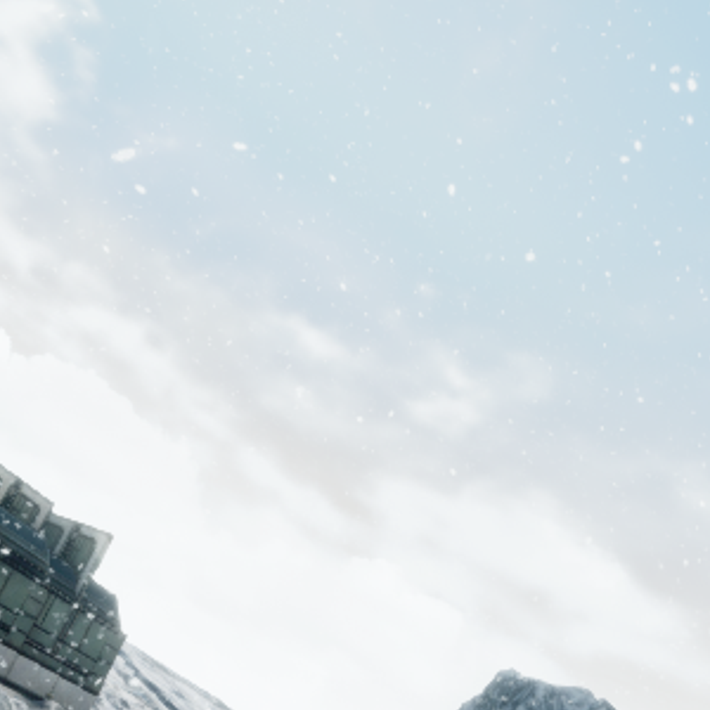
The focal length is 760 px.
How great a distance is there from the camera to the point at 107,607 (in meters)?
24.8

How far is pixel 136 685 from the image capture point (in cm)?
4174

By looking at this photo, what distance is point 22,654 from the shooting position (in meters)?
21.4

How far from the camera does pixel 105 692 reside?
34.1 meters

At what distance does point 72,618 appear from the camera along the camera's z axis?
22.8m

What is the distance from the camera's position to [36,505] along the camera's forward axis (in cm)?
2355

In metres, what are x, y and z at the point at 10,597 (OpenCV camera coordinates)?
(-9.78, 6.72, 20.84)

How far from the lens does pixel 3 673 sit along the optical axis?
20.9m

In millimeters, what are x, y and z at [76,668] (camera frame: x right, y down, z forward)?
(-8563, 9271, 23049)

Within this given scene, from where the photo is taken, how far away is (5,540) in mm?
20125

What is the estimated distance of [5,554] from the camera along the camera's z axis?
20974 millimetres
